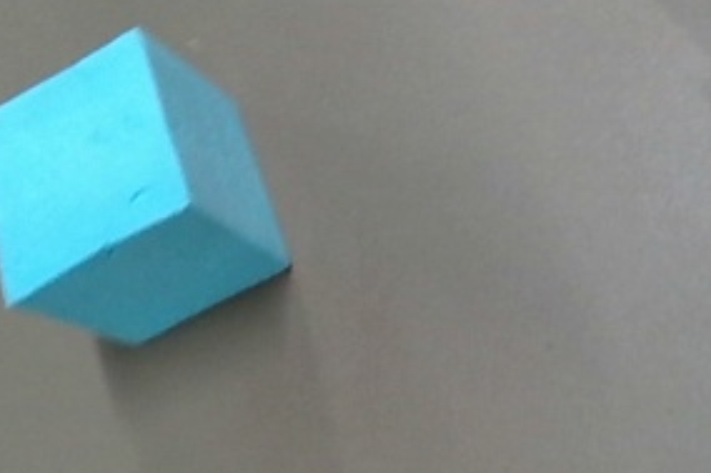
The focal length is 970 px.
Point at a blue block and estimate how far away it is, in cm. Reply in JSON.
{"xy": [123, 186], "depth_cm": 25.8}
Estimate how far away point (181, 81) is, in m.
0.288
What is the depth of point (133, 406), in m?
0.304
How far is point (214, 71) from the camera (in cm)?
33.7
